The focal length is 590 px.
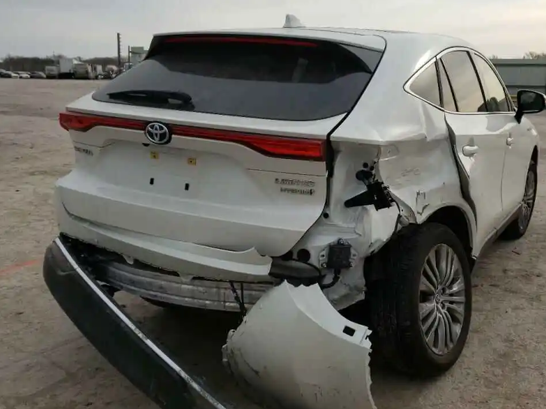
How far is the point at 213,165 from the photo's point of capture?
102 inches

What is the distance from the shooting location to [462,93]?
3580 millimetres

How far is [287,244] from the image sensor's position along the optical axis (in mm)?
2416

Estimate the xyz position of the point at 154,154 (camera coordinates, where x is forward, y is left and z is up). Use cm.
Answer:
(277, 55, 23)

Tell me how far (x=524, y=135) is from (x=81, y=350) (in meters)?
3.75

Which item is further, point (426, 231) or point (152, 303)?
point (152, 303)

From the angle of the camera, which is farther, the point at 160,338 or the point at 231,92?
the point at 160,338

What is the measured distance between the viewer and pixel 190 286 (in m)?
2.63

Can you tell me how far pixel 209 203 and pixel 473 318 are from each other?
83.8 inches

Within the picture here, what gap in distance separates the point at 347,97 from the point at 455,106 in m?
1.12

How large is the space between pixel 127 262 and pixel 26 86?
35.7m

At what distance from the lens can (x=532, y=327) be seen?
3652 millimetres

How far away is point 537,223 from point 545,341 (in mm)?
2836

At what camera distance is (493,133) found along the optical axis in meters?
3.85

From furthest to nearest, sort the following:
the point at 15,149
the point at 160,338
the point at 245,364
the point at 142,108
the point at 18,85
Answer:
the point at 18,85 > the point at 15,149 > the point at 160,338 > the point at 142,108 > the point at 245,364

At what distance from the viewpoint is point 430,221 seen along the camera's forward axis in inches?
123

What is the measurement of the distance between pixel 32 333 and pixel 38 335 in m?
0.05

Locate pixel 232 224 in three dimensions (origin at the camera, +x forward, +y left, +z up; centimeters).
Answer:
(250, 17, -8)

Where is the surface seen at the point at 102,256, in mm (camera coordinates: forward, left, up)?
(3070, 871, -269)

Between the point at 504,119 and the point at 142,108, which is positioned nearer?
the point at 142,108

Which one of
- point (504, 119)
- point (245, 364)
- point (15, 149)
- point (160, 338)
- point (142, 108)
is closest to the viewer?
point (245, 364)

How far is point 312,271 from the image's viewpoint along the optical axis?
7.79 feet

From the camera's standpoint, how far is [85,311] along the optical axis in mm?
2727
